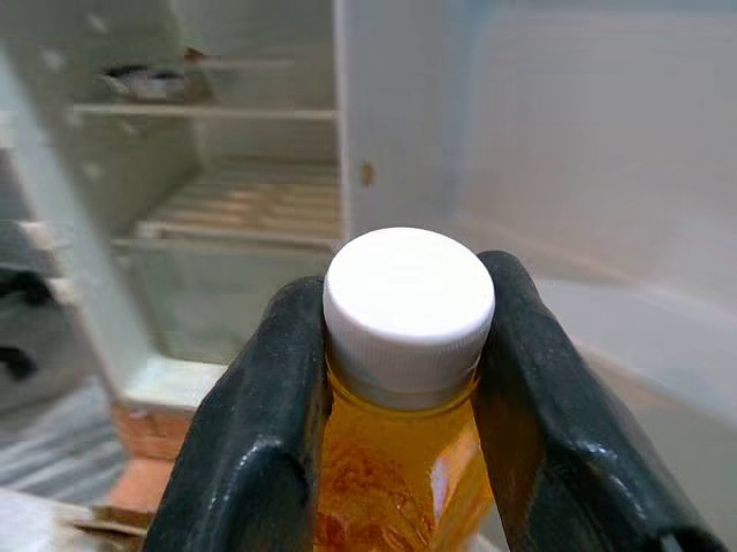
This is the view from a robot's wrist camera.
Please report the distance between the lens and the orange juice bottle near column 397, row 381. Relative to the camera, the orange juice bottle near column 397, row 381 sits at a depth of 7.2 cm.
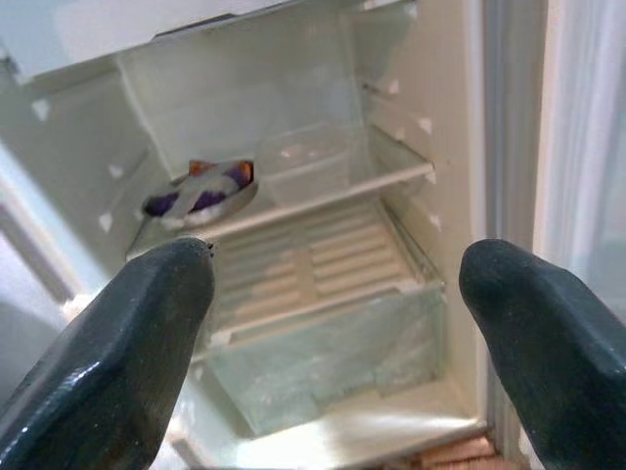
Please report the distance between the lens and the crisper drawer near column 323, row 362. Relative to the camera, the crisper drawer near column 323, row 362 sits at a depth of 62.7 cm.
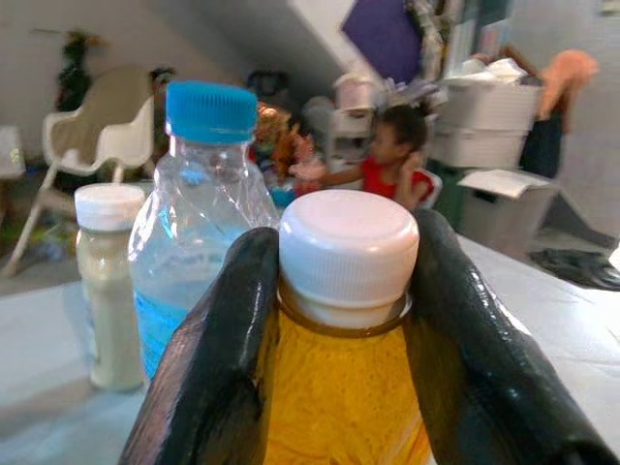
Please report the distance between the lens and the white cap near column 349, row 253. Relative to the camera, the white cap near column 349, row 253 sits at a depth of 7.1 cm.
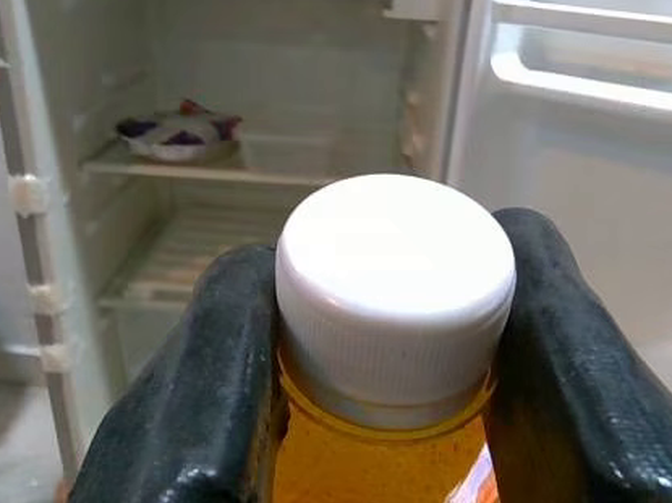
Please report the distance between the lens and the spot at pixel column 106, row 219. Relative to the camera, the spot at pixel column 106, row 219 sits at a depth of 82.0 cm.
